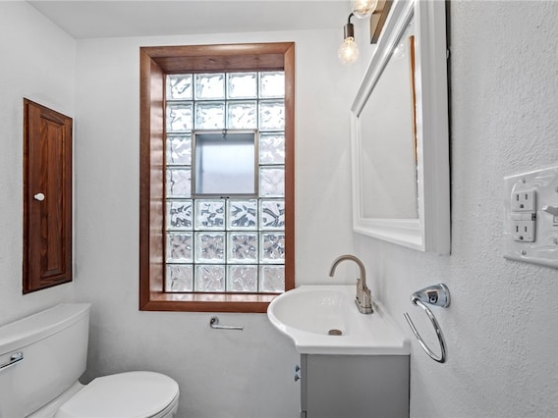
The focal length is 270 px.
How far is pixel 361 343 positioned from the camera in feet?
2.52

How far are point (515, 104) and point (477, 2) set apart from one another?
219 mm

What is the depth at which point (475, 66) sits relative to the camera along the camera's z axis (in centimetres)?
45

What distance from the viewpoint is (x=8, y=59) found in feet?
4.18

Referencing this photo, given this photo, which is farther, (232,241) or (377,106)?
(232,241)

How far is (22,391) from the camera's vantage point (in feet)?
3.71

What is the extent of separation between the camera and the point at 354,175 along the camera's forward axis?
1350 millimetres

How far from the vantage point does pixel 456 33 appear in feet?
1.65

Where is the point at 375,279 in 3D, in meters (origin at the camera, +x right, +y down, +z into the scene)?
(0.42, 0.30, 1.13)

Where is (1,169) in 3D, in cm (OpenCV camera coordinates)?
(-122, -18, 124)

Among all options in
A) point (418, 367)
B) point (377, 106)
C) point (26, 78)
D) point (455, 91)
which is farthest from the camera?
point (26, 78)

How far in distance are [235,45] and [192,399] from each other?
2.00m

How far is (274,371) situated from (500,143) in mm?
1488

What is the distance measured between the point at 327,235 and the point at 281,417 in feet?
3.32

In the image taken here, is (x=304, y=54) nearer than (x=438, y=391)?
No

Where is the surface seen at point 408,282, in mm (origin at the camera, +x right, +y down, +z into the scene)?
(385, 217, 769)

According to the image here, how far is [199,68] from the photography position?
1.67 m

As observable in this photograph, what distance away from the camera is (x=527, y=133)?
34cm

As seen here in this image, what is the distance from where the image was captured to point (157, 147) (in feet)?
5.42

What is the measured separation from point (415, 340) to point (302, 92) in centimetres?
131

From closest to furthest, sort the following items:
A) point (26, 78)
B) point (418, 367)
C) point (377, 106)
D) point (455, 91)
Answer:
point (455, 91), point (418, 367), point (377, 106), point (26, 78)

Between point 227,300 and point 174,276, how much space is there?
43cm

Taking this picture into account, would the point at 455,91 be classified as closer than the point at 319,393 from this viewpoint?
Yes
